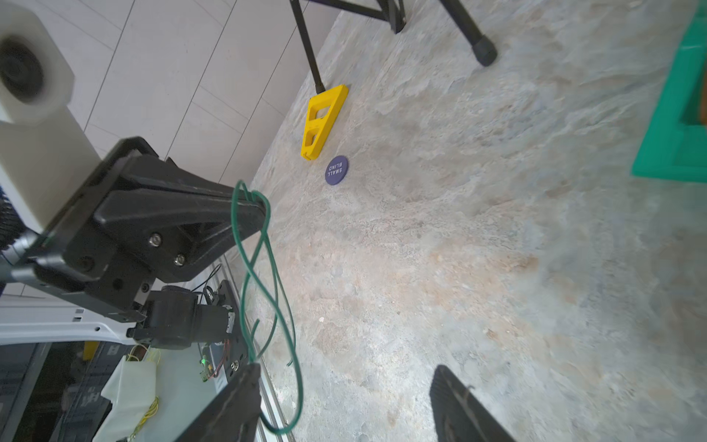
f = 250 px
Which is further into the scene, the spot at (132, 46) or the spot at (324, 305)?
The spot at (132, 46).

Which one's nearer, the spot at (527, 409) or the spot at (93, 53)?
The spot at (527, 409).

Q: distance between the spot at (580, 98) and the spot at (324, 305)?
~13.4 inches.

